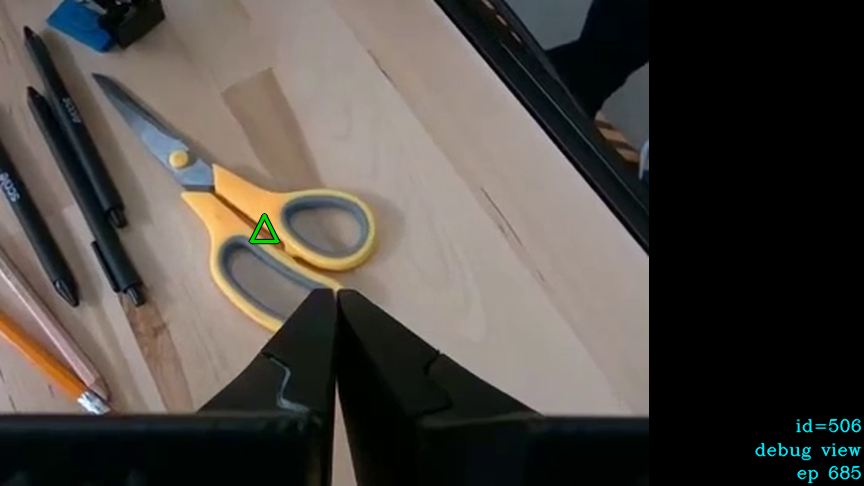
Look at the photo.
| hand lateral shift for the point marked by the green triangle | 27 mm left |
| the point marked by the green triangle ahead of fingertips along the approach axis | 135 mm |
